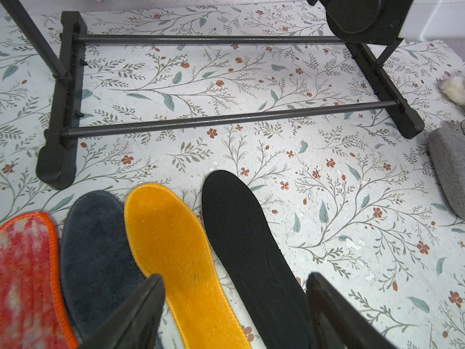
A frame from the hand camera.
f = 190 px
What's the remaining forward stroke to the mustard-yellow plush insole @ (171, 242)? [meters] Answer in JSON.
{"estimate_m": 0.107}
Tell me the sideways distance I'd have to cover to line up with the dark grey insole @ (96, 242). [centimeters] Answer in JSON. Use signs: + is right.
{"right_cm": -16.1}
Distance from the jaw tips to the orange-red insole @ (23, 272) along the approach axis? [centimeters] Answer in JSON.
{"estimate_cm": 7.2}
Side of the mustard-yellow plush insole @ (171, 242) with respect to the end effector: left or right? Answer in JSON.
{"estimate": "left"}
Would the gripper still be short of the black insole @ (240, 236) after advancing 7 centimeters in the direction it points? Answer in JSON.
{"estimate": true}
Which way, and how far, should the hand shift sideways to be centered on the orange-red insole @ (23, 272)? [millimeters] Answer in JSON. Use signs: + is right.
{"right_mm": -222}
